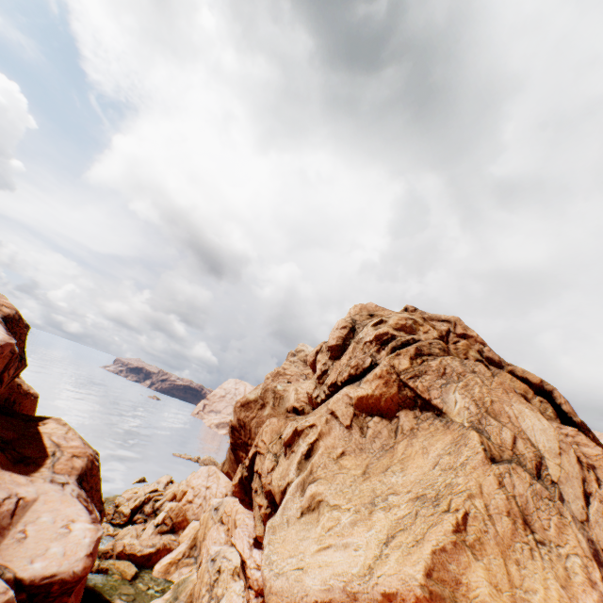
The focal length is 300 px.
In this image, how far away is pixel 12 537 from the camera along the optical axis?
16.6m

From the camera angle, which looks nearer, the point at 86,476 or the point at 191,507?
the point at 86,476

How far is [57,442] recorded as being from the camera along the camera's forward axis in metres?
24.2

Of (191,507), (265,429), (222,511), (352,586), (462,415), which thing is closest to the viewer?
(352,586)

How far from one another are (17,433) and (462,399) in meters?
33.4

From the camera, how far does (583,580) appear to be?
14.6 metres

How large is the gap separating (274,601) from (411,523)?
7426 mm

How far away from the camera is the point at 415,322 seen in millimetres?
28312

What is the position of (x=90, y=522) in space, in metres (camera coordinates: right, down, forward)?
(-13.69, 14.36, 19.59)

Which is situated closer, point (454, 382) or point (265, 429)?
point (454, 382)

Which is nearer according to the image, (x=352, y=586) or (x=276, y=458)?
(x=352, y=586)

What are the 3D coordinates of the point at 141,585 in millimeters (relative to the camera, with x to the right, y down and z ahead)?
(-17496, 31122, 33031)

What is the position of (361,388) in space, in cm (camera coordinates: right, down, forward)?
(462, 673, 2327)

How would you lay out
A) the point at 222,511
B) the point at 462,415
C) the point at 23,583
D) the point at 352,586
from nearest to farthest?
the point at 352,586, the point at 23,583, the point at 462,415, the point at 222,511

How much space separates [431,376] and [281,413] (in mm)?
19132

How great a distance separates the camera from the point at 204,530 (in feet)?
127

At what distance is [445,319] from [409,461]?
58.2ft

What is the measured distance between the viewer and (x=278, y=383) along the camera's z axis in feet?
125

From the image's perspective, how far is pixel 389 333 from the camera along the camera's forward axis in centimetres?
2625

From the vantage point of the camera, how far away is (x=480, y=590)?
1355 centimetres

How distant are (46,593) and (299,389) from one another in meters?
23.8

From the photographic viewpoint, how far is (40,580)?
624 inches

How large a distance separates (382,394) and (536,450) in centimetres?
1048
